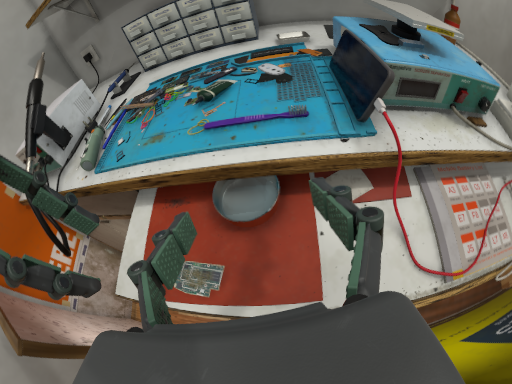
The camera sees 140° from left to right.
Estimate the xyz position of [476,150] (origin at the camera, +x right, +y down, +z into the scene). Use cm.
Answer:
(33.1, -6.2, 18.4)

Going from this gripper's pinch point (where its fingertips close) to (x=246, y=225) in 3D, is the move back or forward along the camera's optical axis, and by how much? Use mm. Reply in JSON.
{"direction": "forward", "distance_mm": 100}

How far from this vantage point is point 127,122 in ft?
1.173

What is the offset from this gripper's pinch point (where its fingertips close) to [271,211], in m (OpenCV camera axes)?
(0.024, 0.006, 0.096)

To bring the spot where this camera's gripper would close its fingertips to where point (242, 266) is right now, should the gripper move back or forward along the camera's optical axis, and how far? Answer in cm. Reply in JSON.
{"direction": "forward", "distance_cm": 8.6}

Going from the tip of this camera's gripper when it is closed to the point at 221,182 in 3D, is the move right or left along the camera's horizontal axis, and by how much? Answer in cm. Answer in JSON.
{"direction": "left", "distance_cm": 4.6}

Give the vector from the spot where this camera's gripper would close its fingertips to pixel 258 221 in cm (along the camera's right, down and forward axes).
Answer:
(0.8, 1.9, 9.4)

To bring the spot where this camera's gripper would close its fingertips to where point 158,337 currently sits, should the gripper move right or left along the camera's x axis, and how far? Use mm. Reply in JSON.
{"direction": "left", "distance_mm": 21}

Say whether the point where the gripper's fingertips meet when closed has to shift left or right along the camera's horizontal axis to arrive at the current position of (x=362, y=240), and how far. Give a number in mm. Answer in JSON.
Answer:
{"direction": "right", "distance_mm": 52}

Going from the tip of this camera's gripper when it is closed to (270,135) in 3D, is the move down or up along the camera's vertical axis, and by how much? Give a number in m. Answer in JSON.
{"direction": "up", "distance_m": 0.090}

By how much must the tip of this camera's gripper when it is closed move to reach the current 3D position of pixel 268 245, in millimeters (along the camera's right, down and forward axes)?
(21, 51, 94)

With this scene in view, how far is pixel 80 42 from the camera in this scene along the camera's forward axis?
49.4 cm

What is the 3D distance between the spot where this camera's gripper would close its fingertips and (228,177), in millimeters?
106

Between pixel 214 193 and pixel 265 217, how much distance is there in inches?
3.13

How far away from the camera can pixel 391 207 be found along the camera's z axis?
0.832ft

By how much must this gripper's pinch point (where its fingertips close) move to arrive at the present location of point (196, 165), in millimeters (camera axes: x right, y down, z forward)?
(-72, -52, 91)

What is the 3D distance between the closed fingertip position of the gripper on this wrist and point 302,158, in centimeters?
10.2

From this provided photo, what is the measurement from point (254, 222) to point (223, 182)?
8.2cm

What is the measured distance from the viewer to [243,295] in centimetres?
23.6

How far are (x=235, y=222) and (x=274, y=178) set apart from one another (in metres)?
0.081
